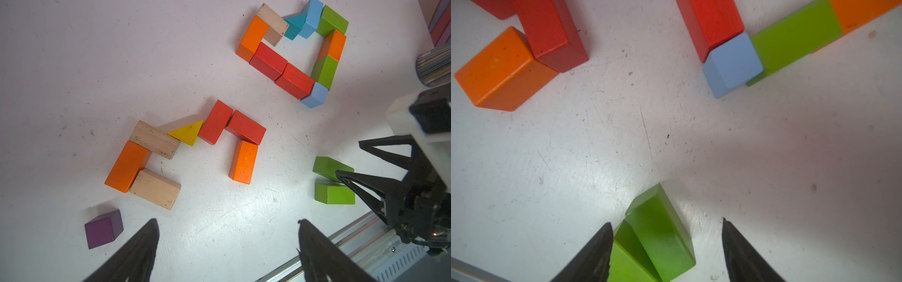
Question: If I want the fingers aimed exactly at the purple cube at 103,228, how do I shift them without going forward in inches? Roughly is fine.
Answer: left 6 inches / down 4 inches

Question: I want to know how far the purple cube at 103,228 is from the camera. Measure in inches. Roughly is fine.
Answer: 8 inches

